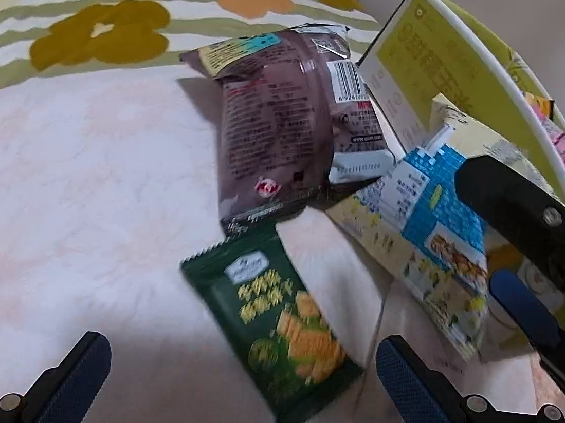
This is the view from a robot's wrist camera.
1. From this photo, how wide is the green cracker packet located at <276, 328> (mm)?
Approx. 48 mm
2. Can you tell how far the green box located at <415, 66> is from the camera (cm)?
Approx. 20.7 cm
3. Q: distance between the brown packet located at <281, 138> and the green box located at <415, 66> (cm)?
Approx. 16.4 cm
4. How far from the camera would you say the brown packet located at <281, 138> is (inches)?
Approx. 6.2 in
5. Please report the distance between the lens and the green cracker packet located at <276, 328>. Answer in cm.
Approx. 14.7 cm
